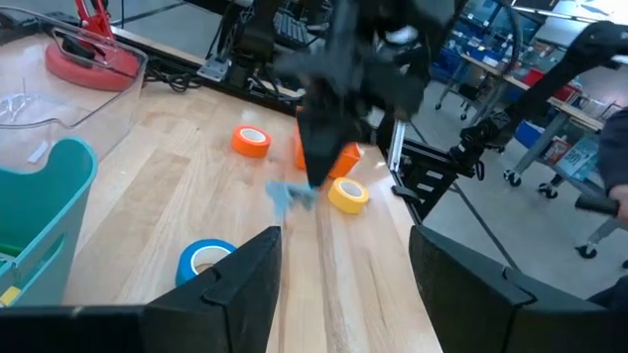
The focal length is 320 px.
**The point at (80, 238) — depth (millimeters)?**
Approximately 290 mm

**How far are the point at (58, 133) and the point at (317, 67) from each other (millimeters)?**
Approximately 217 mm

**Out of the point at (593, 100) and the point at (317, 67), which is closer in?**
The point at (317, 67)

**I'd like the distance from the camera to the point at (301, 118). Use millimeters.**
Approximately 324 mm

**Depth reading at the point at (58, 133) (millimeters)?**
Approximately 260 mm

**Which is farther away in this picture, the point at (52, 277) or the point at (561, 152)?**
The point at (561, 152)

